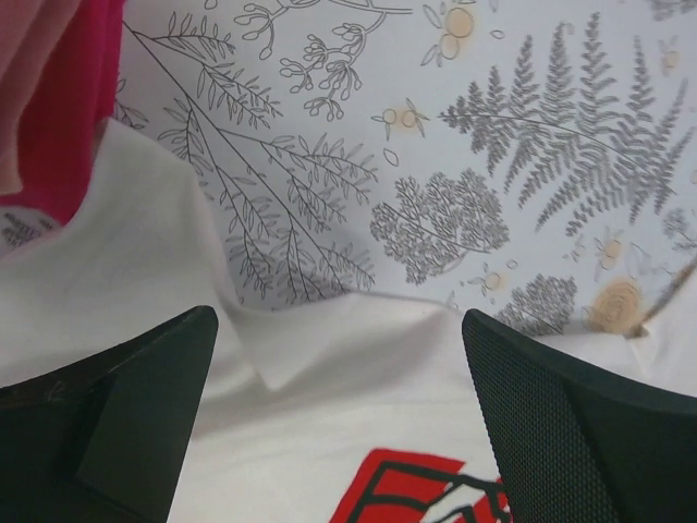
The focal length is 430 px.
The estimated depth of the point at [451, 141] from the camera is 19cm.
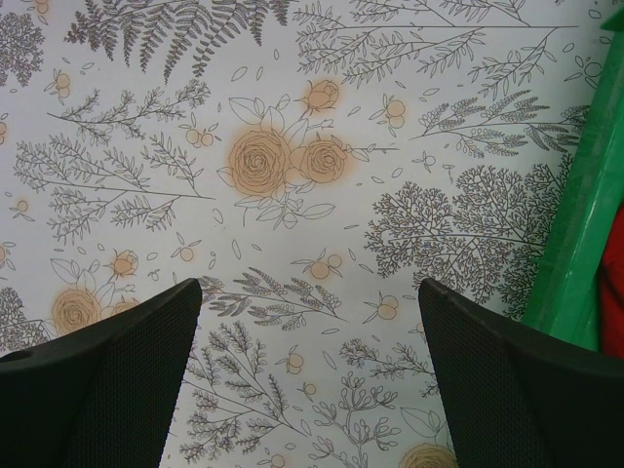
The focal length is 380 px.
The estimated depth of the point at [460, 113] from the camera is 22cm.
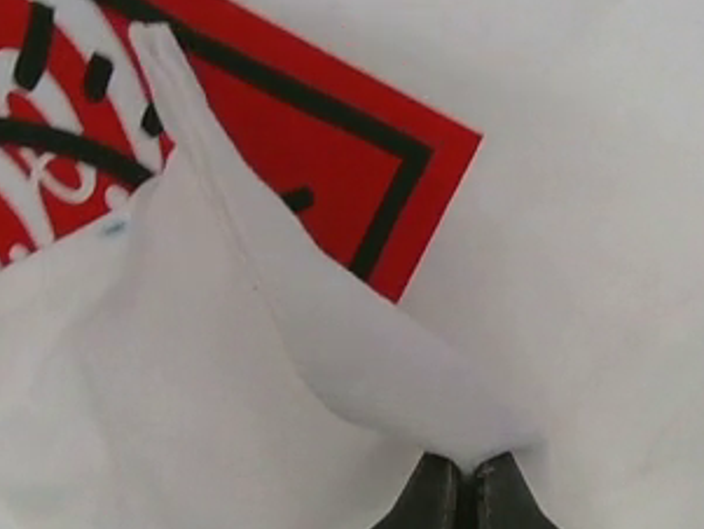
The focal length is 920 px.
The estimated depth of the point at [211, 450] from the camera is 26cm.
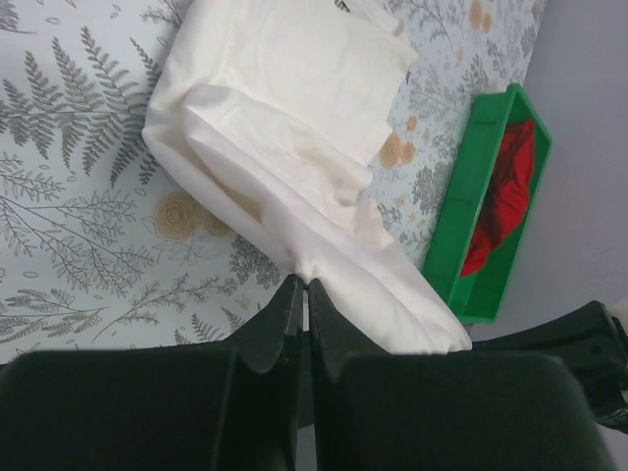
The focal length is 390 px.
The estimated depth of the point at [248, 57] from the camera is 31cm.
